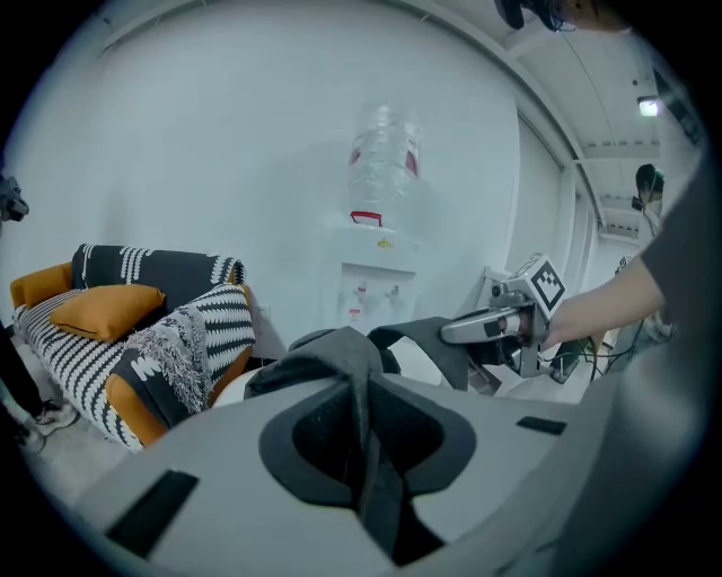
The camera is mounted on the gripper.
Need depth of the spot at [422, 291] from the camera. Tell me briefly.
Close to 932mm.
Say how far the spot at [404, 310] is from the spot at [422, 291]. Tell me briefly.
Looks like 403mm.
What depth would a depth sensor at the camera report for the spot at [238, 249]? Tell me briefly.
675mm, roughly.
What's the range from the camera to the spot at [421, 207]? Answer in a sentence.
It's roughly 790mm from the lens.
how far apart the spot at [421, 207] and the spot at [477, 345]
Answer in a sentence.
It's about 768mm.
Give me the depth of the spot at [377, 192]. Answer in a sentence.
The camera is 482mm from the spot at [377, 192].
